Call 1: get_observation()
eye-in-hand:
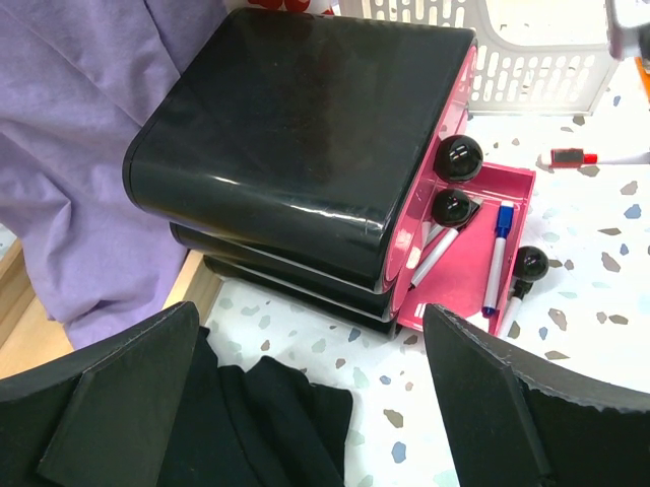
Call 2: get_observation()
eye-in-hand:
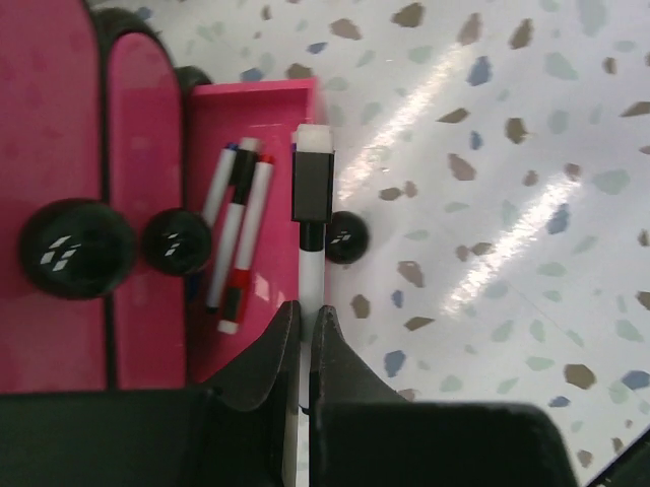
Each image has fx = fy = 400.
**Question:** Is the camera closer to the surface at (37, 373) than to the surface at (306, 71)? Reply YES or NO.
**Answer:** YES

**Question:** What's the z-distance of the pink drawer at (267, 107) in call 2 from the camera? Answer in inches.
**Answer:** 9.1

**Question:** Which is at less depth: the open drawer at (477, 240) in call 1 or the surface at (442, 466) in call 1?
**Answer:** surface at (442, 466) in call 1

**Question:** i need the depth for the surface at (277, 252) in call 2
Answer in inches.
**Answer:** 9.8

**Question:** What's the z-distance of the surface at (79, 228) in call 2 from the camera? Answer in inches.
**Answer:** 4.2

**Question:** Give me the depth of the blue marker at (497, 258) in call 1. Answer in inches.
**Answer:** 13.5

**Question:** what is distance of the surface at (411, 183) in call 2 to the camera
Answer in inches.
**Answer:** 9.8

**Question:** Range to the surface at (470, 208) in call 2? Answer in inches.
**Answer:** 9.7

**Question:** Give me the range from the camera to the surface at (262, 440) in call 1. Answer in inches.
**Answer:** 10.6

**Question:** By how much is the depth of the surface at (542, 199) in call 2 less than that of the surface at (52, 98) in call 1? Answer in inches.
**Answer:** 1.4

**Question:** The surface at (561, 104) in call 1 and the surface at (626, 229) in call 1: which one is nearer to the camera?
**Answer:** surface at (626, 229) in call 1

